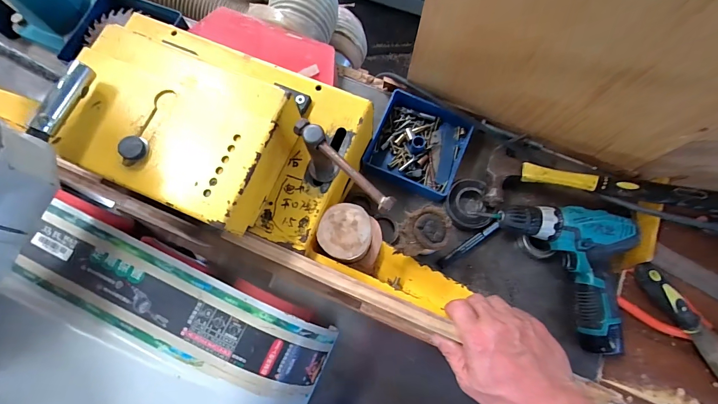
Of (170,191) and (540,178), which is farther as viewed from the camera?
(540,178)

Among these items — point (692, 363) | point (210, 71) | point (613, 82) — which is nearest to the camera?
point (210, 71)

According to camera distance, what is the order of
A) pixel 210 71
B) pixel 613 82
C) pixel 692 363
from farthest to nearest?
pixel 692 363, pixel 613 82, pixel 210 71

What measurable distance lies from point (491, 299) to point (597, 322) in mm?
194

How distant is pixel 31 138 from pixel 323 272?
28.9 centimetres

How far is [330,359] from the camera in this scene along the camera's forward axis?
501mm

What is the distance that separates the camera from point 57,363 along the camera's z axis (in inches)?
13.05

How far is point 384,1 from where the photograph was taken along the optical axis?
4.533 feet

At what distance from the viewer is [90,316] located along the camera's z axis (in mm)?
349

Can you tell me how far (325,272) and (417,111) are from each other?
0.320 metres

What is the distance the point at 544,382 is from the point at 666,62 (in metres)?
0.350

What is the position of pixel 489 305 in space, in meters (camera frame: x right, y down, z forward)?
(0.142, 0.112, 0.379)

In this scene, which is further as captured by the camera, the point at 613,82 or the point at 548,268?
the point at 548,268

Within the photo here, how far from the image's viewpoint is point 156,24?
0.470 m

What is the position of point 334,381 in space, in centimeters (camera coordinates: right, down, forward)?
(-3.4, 25.1, 49.0)

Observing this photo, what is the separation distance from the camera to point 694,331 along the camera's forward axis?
1.608ft

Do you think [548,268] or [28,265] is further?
[548,268]

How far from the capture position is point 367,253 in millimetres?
462

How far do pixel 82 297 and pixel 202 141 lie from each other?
0.205 meters

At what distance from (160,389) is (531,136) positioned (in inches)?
23.07

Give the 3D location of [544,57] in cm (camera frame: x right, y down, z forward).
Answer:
(22.0, -17.2, 41.5)

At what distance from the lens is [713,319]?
0.496m

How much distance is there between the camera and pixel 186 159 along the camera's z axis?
0.336 m
